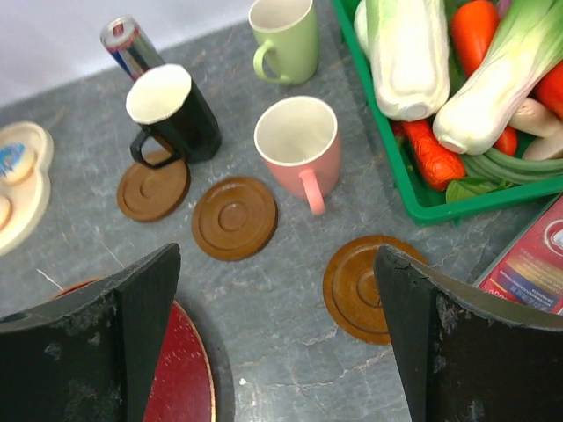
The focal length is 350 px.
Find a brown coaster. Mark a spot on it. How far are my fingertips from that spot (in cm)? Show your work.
Where the fingertips would meet: at (275, 253), depth ≈ 14.9 cm
Brown coaster: at (235, 214), depth ≈ 42.5 cm
Ahead = object depth - fingertip depth = 42.5 - 14.9 = 27.6 cm
Right of the fingertips ≈ -5.3 cm
Down from the fingertips ≈ -1.4 cm
Distance = sqrt(ahead^2 + right^2 + down^2) = sqrt(27.6^2 + (-5.3)^2 + (-1.4)^2) = 28.1 cm
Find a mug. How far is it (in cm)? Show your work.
Position in the image: (296, 132)
Edges: (277, 102), (331, 188)
Size in pixels = sqrt((331 - 277)^2 + (188 - 102)^2) = 102 px
Real size ≈ 11.0 cm
Depth = focal length * real size / size in pixels = 350 * 11.0 / 102 = 37.7 cm
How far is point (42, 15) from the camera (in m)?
0.568
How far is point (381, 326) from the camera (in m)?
0.330
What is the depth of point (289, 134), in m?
0.376
